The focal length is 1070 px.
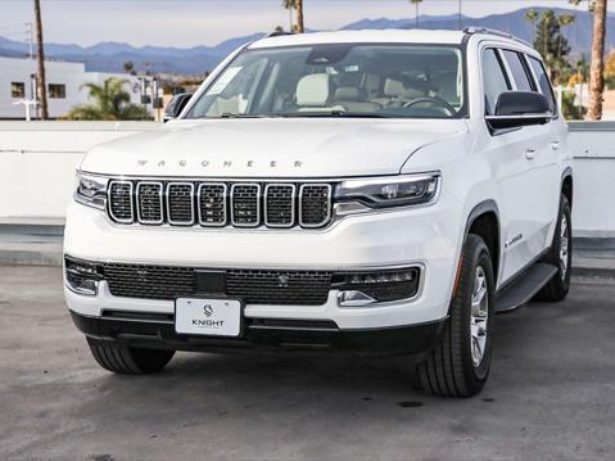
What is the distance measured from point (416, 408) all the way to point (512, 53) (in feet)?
10.00

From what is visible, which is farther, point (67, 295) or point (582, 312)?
point (582, 312)

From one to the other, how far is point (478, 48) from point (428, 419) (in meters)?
2.41

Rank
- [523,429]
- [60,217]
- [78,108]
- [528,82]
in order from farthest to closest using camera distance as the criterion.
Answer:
[78,108], [60,217], [528,82], [523,429]

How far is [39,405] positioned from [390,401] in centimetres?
183

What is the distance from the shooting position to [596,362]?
6.43 meters

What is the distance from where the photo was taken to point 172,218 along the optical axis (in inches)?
198

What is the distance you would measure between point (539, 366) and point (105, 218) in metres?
2.75

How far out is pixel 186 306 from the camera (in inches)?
195

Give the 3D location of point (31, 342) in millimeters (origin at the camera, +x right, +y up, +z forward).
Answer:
(-1844, -746, 7181)

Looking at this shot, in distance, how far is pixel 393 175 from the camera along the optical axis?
4841 millimetres

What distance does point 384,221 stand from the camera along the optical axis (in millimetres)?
4779

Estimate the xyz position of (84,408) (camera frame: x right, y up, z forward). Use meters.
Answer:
(-1.14, -0.91, 5.50)

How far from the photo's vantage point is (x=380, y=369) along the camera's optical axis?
6199 mm

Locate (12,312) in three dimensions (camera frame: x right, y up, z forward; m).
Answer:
(-2.29, -0.64, 8.33)

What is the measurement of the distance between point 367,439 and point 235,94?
2.60 metres

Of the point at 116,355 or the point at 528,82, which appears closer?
the point at 116,355

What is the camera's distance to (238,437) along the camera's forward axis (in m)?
4.98

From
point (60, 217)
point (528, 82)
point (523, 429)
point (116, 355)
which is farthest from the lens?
point (60, 217)

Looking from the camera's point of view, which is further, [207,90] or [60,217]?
[60,217]

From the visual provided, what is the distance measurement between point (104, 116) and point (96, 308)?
45.0m

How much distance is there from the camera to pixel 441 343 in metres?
5.23

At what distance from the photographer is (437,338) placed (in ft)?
16.5
